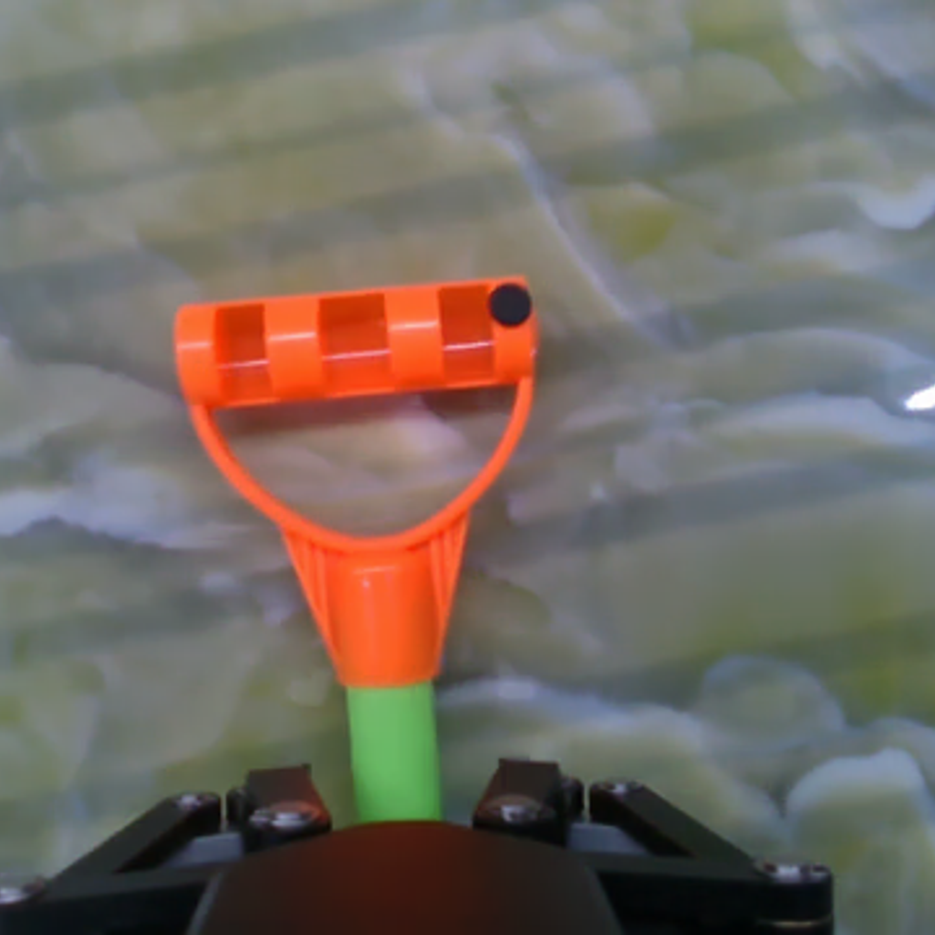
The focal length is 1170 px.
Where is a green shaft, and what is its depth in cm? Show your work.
Location: (390, 712)
Edge pixels: (351, 757), (436, 751)
Size in pixels = √((436 - 351)² + (757 - 751)²) = 85 px
Physical size ≈ 1.8 cm
Depth = focal length × physical size / size in pixels = 1170 × 1.8 / 85 = 24.8 cm
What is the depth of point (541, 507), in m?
0.269
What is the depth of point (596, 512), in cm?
26.9
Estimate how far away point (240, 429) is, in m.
0.268
